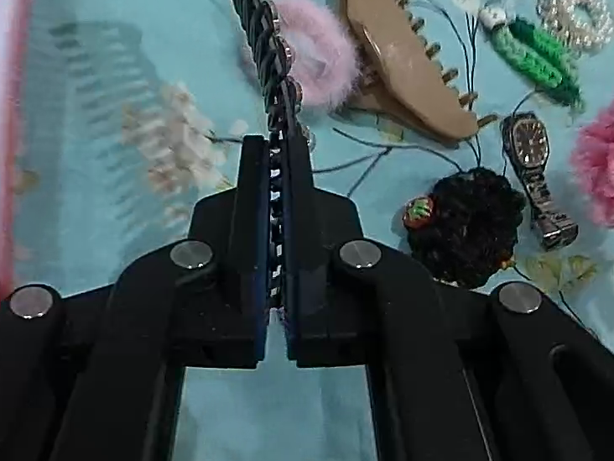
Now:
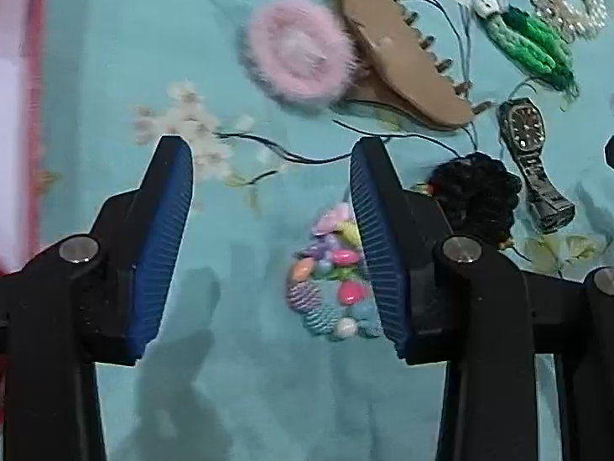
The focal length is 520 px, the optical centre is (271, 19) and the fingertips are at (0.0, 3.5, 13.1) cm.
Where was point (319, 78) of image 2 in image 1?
[319, 84]
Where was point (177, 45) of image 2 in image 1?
[170, 43]
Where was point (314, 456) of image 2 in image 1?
out of view
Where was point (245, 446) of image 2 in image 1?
out of view
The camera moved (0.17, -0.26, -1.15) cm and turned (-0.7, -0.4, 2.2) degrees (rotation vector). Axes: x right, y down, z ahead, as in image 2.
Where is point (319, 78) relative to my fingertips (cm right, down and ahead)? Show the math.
Match in image 1: (319, 84)
Lens distortion: small
Without the rotation = (319, 84) rotated by (0.7, 0.4, -2.2) degrees = (325, 76)
Parallax in x = 325 - 319 = 6 px, too small to triangulate
Depth by eye ≈ 22.6 cm
Right of the camera = (x - centre x) × depth / focal length = (319 - 271) × 22.6 / 520 = 2.1 cm
Down from the camera = (y - centre y) × depth / focal length = (78 - 19) × 22.6 / 520 = 2.6 cm
From the fingertips = (right, down, depth) - fingertips = (2.1, 2.6, 22.6) - (0.0, 3.5, 13.1) = (2.1, -0.9, 9.5) cm
Is that point where the fingertips would close? no
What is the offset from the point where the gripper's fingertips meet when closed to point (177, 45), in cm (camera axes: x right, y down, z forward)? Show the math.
Match in image 1: (170, 43)
Lens distortion: small
Without the rotation = (170, 43) rotated by (0.7, 0.4, -2.2) degrees = (175, 40)
Parallax in y = 40 - 45 = -5 px, too small to triangulate
Depth by eye ≈ 21.5 cm
Right of the camera = (x - centre x) × depth / focal length = (177 - 271) × 21.5 / 520 = -3.9 cm
Down from the camera = (y - centre y) × depth / focal length = (45 - 19) × 21.5 / 520 = 1.1 cm
From the fingertips = (right, down, depth) - fingertips = (-3.9, 1.1, 21.5) - (0.0, 3.5, 13.1) = (-3.9, -2.4, 8.4) cm
Is that point where the fingertips would close? no
